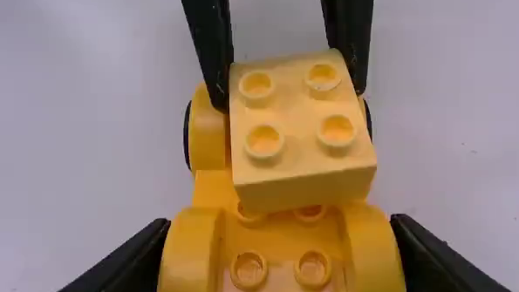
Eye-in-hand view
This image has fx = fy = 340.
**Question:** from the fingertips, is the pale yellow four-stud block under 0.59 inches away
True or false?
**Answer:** false

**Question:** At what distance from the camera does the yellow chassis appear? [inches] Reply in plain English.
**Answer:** Its depth is about 3.5 inches.

